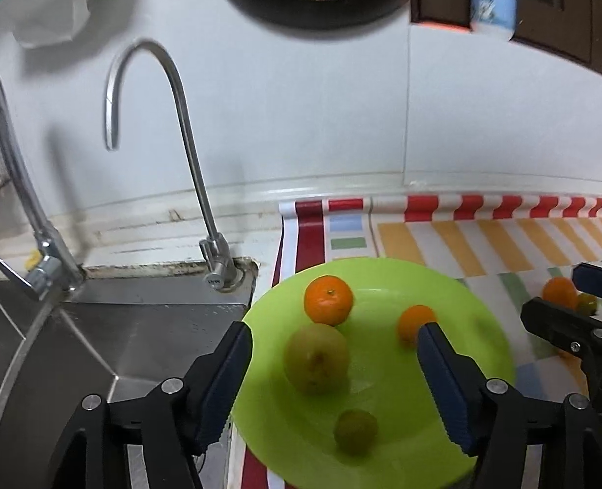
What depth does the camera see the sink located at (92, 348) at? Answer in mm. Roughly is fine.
281 mm
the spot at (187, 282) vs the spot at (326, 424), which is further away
the spot at (187, 282)
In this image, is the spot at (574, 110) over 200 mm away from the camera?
yes
